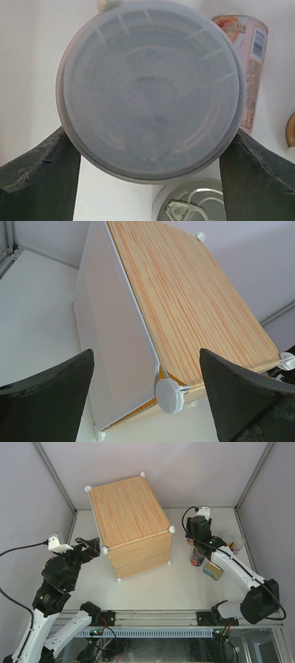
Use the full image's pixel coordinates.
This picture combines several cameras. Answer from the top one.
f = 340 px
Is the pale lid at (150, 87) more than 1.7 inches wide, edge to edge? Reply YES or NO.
YES.
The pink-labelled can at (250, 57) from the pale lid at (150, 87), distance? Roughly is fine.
9 inches.
